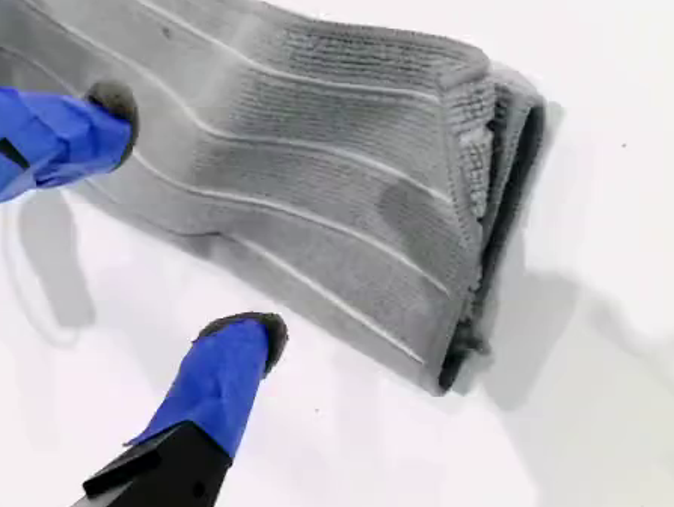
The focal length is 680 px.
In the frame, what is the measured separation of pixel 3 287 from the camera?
0.34 meters

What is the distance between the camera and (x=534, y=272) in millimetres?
205

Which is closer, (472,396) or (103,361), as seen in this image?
(472,396)

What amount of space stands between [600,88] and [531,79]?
0.73 inches

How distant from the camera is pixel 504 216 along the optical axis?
206 mm

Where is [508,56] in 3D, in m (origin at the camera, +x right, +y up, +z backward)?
(0.049, 0.056, -0.198)

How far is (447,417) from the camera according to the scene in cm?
22.9

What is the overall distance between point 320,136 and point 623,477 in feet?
0.44

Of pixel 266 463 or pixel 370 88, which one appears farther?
pixel 266 463

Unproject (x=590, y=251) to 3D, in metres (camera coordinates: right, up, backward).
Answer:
(0.072, 0.001, -0.197)

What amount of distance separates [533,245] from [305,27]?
0.09 metres

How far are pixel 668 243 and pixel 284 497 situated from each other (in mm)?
170

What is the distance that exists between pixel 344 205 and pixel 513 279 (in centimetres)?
5.7

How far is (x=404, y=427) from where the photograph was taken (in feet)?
0.78

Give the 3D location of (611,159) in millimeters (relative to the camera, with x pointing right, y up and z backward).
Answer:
(75, 26, -190)

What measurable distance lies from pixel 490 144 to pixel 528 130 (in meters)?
0.01

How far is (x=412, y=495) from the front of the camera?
0.24 m

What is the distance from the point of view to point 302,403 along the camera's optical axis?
258 mm

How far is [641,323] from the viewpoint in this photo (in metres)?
0.19

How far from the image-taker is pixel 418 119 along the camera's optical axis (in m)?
0.20

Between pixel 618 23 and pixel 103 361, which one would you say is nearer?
pixel 618 23
